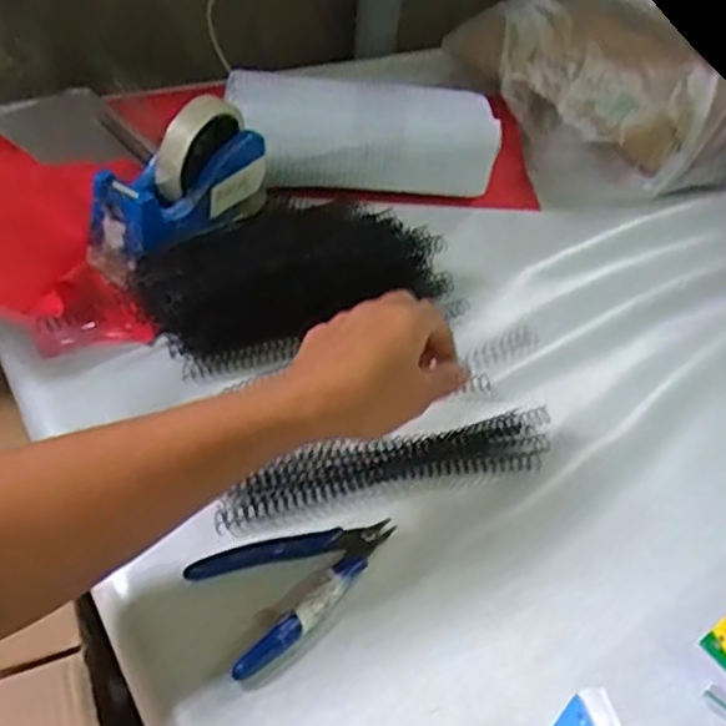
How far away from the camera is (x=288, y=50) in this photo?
105.1cm

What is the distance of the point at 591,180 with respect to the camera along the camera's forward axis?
2.550ft

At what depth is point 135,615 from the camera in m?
0.401

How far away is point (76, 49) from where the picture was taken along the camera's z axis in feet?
2.926

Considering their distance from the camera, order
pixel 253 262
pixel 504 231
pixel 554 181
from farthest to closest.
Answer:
1. pixel 554 181
2. pixel 504 231
3. pixel 253 262

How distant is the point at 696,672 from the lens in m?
0.404

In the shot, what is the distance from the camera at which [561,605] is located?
43.4 centimetres

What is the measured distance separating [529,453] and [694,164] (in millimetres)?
429

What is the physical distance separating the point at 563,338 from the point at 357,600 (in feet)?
0.970

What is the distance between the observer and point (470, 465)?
1.629 ft

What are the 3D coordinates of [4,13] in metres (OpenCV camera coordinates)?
(-0.389, -0.380, 0.828)

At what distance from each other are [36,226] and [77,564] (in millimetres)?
354

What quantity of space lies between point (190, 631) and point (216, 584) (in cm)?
2.9

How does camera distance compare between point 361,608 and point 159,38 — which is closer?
point 361,608

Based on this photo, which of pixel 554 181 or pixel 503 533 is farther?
pixel 554 181

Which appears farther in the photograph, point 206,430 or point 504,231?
point 504,231

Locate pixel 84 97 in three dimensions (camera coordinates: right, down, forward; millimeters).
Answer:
(-305, -290, 835)

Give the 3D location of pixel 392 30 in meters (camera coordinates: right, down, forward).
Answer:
(0.041, -0.470, 1.079)

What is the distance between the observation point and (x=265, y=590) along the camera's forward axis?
1.369ft

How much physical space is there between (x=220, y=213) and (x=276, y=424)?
0.312 m

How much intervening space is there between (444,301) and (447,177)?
0.536ft

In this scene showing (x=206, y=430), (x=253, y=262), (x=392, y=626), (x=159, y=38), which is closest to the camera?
(x=206, y=430)

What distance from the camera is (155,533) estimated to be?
1.201ft
